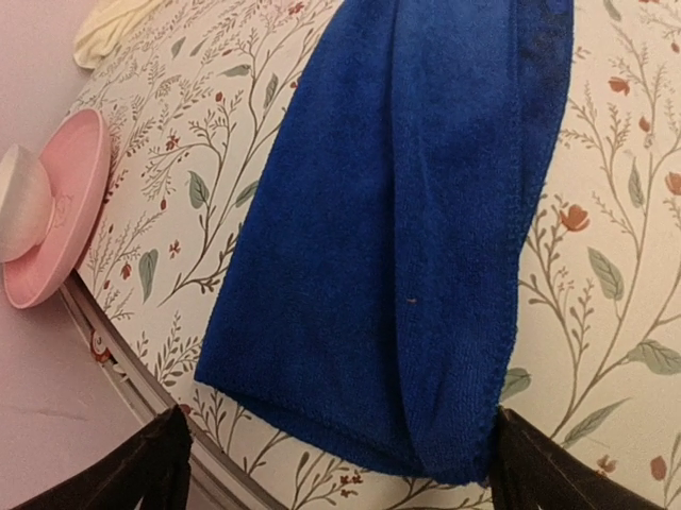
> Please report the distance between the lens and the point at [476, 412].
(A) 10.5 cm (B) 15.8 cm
(A) 10.5 cm
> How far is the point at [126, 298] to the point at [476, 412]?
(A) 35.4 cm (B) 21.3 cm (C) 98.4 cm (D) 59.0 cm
(B) 21.3 cm
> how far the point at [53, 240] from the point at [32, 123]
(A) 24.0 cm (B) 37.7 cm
(A) 24.0 cm
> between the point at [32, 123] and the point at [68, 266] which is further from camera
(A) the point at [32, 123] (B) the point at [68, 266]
(A) the point at [32, 123]
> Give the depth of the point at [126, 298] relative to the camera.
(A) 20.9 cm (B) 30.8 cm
(A) 20.9 cm
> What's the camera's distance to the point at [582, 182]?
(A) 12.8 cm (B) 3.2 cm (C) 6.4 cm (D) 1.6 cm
(A) 12.8 cm
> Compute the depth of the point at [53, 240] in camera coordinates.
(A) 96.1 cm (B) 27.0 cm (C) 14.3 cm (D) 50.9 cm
(B) 27.0 cm
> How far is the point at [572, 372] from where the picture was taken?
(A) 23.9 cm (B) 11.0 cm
(B) 11.0 cm
